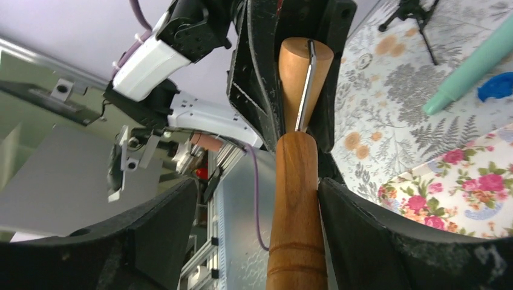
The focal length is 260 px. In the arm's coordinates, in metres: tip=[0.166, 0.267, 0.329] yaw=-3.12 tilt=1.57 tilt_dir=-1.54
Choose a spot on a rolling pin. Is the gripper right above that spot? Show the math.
Rolling pin: pixel (296, 264)
Where the gripper would land: (274, 186)
Offset right in the image ≈ 0.015 m
Offset up in the image ≈ -0.048 m
Image right, in the arm's axes = (cos(yaw), sin(yaw)) = (cos(-3.12), sin(-3.12)) = (-1.000, -0.022)
Image up, in the arm's axes = (-sin(yaw), cos(yaw)) = (0.022, -1.000)
Move = offset right × image right + offset up × image up = 0.015 × (-1.000, -0.022) + (-0.048) × (0.022, -1.000) = (-0.016, 0.048) m
Target = tip + move = (0.166, 0.267) + (-0.016, 0.048) = (0.150, 0.315) m
Distance to move = √((-0.016)² + 0.048²) = 0.051 m
Lined up (within 0.02 m)? 0.051 ≥ 0.02, so no
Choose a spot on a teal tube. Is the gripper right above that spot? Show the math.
Teal tube: pixel (496, 48)
Where the gripper would land: (274, 186)
Offset right in the image ≈ 0.135 m
Offset up in the image ≈ 0.241 m
Image right, in the arm's axes = (cos(yaw), sin(yaw)) = (cos(-3.12), sin(-3.12)) = (-1.000, -0.022)
Image up, in the arm's axes = (-sin(yaw), cos(yaw)) = (0.022, -1.000)
Move = offset right × image right + offset up × image up = 0.135 × (-1.000, -0.022) + 0.241 × (0.022, -1.000) = (-0.130, -0.244) m
Target = tip + move = (0.166, 0.267) + (-0.130, -0.244) = (0.036, 0.023) m
Distance to move = √((-0.130)² + (-0.244)²) = 0.276 m
Lined up (within 0.02 m)? 0.276 ≥ 0.02, so no
